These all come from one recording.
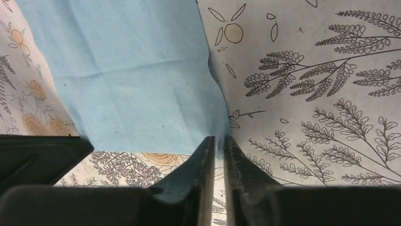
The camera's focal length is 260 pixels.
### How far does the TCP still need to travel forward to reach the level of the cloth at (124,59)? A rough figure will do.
The cloth at (124,59) is 41mm ahead.

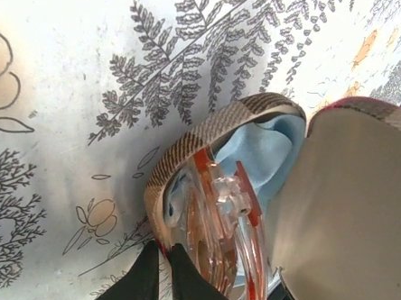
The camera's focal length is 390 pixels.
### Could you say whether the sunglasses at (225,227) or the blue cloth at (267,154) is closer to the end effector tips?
The nearer one: the sunglasses.

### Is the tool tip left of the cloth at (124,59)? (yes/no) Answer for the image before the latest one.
No

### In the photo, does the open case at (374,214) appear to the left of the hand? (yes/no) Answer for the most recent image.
No

